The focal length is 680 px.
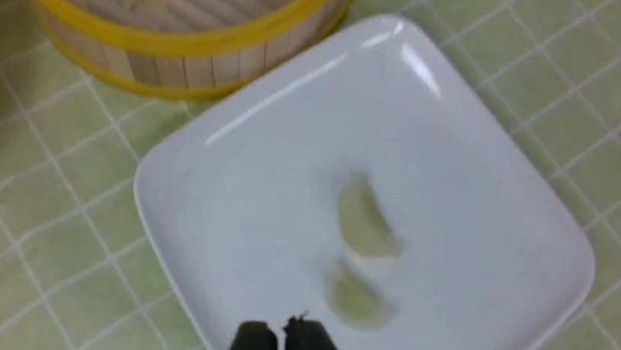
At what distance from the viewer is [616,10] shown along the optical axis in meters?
0.537

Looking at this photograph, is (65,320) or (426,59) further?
(426,59)

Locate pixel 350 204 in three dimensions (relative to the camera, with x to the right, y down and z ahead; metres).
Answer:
(0.027, 0.020, 0.462)

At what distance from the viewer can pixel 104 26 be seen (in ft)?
1.373

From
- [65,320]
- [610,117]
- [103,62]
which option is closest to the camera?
[65,320]

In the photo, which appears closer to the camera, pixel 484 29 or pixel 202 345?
pixel 202 345

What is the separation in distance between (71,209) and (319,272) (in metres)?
0.170

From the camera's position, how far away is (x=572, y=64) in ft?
1.700

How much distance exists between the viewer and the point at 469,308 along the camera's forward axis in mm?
443

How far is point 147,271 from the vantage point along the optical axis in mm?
439

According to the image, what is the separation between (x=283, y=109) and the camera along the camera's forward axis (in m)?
0.480

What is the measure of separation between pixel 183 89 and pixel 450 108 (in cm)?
18.6

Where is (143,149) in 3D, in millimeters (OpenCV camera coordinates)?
(-116, -18, 469)

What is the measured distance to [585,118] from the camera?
1.654 ft

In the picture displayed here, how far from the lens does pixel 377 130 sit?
0.482 m

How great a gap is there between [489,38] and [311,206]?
18.8 cm

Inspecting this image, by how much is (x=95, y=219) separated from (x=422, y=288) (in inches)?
8.65

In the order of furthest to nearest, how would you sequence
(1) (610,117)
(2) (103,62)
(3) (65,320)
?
(1) (610,117), (2) (103,62), (3) (65,320)

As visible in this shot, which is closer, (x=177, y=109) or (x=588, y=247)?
(x=588, y=247)

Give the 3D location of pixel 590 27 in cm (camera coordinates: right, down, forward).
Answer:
(20.7, -10.9, 53.0)

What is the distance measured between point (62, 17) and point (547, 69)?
0.339 meters

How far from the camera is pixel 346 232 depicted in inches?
17.89

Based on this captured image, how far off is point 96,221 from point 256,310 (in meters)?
0.123
